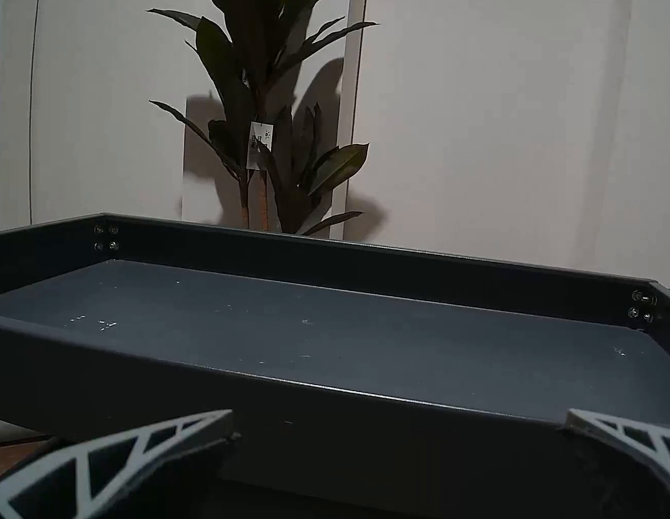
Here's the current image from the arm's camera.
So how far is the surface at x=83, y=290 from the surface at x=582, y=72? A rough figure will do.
153 centimetres
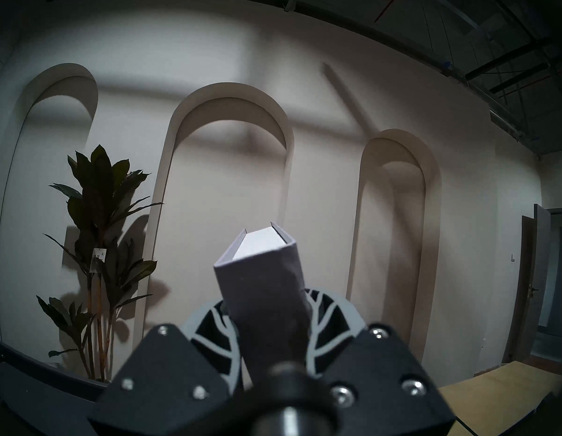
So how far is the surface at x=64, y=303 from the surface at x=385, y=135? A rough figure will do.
256 centimetres
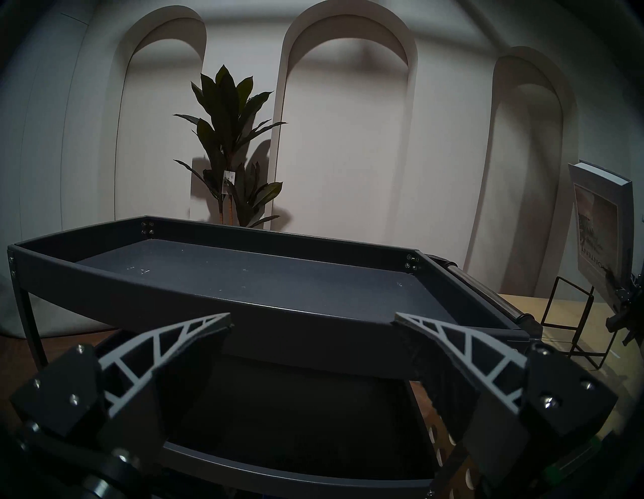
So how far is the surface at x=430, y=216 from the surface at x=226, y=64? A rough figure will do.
154 centimetres
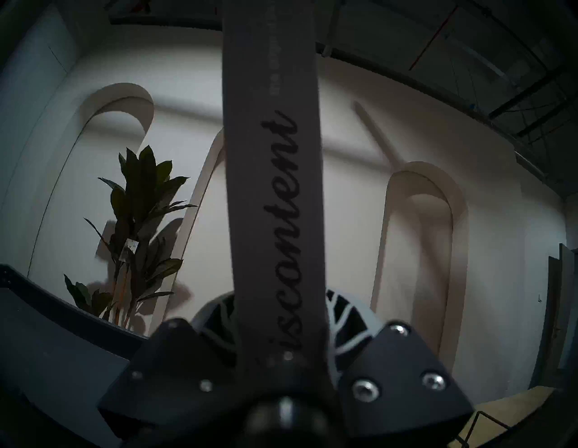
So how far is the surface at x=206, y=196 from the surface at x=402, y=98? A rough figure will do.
190 centimetres
